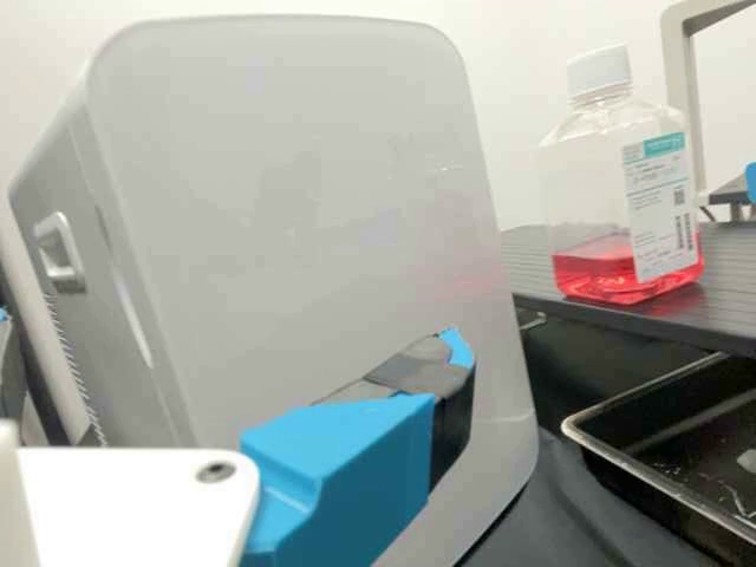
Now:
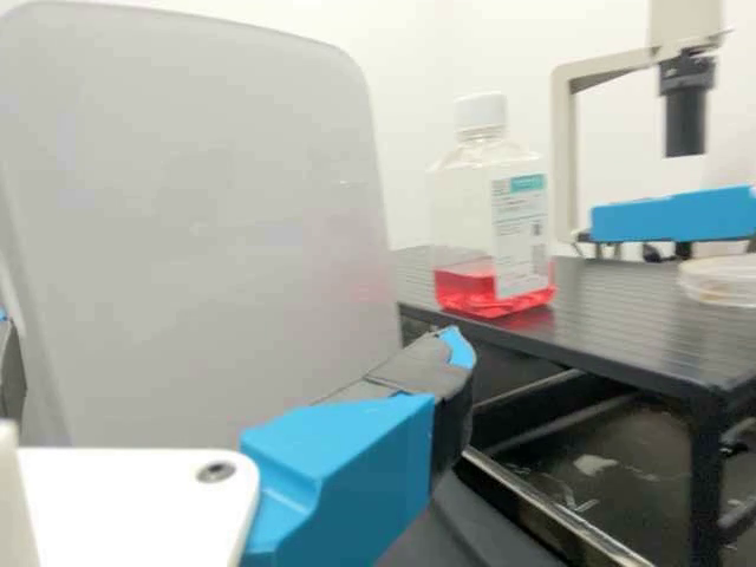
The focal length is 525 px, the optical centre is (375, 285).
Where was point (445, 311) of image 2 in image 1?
[569, 299]
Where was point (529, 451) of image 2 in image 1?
[677, 448]
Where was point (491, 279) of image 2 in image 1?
[628, 260]
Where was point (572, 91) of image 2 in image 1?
[687, 33]
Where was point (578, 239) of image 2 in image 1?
[709, 201]
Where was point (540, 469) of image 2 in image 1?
[694, 468]
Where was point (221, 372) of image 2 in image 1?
[341, 385]
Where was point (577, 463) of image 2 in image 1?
[740, 459]
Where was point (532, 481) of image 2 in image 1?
[689, 483]
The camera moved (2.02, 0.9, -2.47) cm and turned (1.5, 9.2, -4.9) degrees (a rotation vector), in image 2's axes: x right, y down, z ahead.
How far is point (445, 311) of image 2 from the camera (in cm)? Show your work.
In image 1: (569, 299)
Lens distortion: small
Without the rotation = (569, 299) rotated by (-1.5, -9.2, 4.9) degrees = (476, 324)
Shift in x = 476 − 445 = 31 px
Pixels from centre = 476 − 375 = 101 px
Depth = (focal length × move right − pixels from centre × move ahead) / shift = (525 × 2.02 − 101 × (-2.47)) / 31 = (1060.5 − (-249.47)) / 31 = 1309.97 / 31 = 42.3 cm
